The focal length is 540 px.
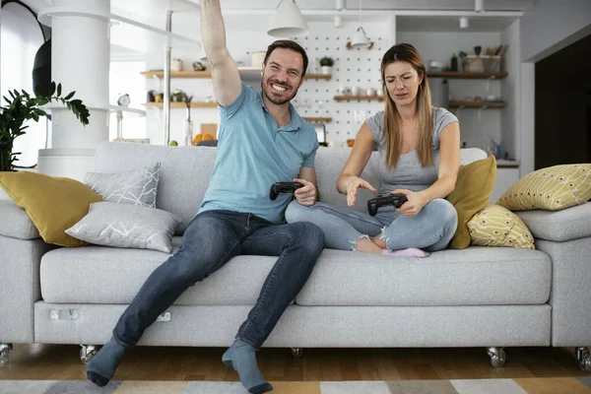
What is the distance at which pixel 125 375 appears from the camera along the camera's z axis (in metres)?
1.76

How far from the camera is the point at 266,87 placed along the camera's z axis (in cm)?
207

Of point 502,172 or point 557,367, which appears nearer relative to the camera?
point 557,367

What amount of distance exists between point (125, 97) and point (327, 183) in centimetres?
240

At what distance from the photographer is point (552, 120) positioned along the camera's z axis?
9992 mm

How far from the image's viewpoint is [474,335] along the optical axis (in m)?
1.83

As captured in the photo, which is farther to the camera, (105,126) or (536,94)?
(536,94)

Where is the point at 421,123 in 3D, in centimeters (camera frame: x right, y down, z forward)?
(50, -29, 216)

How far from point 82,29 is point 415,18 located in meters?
4.13

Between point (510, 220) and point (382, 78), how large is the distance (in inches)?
30.3

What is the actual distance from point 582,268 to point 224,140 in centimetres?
136

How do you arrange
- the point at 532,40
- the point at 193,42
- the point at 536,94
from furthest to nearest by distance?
the point at 536,94
the point at 532,40
the point at 193,42

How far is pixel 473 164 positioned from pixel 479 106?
5024mm

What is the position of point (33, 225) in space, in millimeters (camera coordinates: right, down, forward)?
(-887, 95, 1826)

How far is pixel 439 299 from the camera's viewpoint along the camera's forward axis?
1.82 meters

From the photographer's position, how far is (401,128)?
2.22m

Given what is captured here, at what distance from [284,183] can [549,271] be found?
0.97m

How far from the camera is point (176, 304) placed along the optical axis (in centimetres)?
182

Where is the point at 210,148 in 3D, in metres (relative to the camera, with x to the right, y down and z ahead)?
(-0.40, -0.23, 2.51)

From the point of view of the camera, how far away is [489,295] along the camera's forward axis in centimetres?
183

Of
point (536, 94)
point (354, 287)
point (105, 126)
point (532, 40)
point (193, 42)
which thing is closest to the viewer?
point (354, 287)

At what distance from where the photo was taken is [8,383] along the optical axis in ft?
5.52

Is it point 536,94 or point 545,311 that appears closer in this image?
point 545,311
